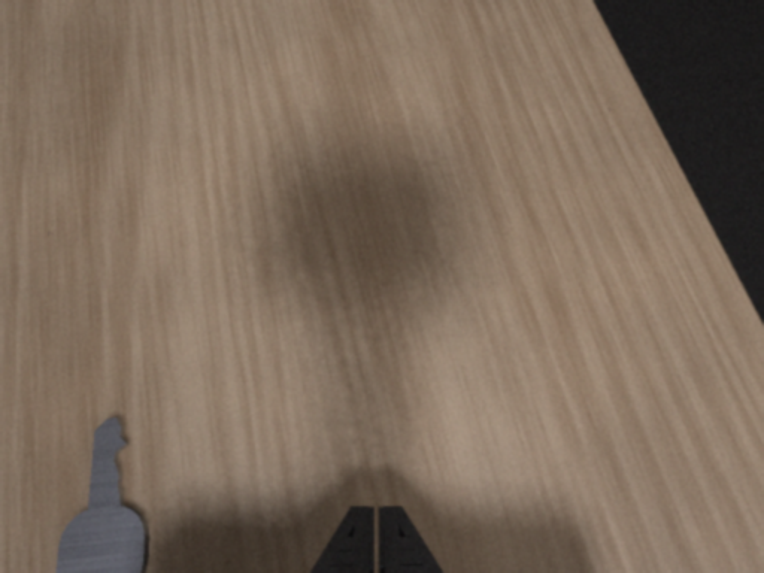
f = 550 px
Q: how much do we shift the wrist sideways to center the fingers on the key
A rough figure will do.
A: Left 0.07 metres
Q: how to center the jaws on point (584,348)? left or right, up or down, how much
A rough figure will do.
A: Right 0.06 metres, up 0.02 metres
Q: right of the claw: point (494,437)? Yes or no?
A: Yes
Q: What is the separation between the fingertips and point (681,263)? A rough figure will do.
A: ~0.11 metres
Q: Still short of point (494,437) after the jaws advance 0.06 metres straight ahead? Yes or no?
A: No
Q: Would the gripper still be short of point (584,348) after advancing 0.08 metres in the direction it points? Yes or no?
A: No
